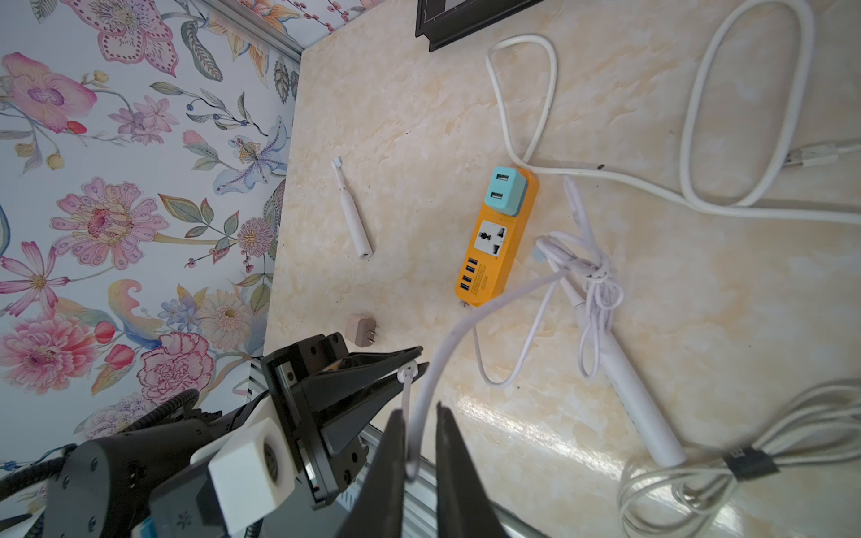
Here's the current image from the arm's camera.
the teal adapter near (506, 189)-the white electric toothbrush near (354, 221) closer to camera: teal adapter
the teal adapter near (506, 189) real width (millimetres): 38
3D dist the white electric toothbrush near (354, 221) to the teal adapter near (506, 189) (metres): 0.30
